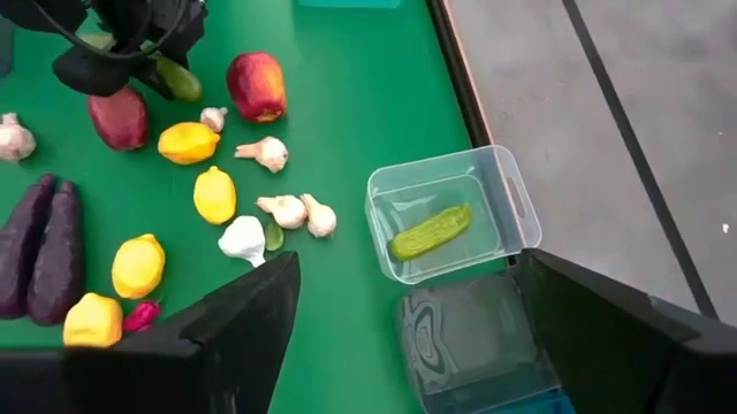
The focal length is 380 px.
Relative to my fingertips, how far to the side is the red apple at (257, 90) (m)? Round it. 0.15 m to the left
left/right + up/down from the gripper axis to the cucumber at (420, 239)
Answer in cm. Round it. 6 cm to the right; 15 cm down
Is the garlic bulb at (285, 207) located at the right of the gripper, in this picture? no
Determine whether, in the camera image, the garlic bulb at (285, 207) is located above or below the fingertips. above
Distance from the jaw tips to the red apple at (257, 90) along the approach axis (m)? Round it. 0.40 m
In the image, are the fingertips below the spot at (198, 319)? no
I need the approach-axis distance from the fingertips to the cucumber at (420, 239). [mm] 341 mm
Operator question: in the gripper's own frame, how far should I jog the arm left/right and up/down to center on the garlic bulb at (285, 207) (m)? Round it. 0.11 m to the left; 0.11 m down
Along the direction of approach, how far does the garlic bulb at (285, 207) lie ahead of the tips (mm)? 343 mm
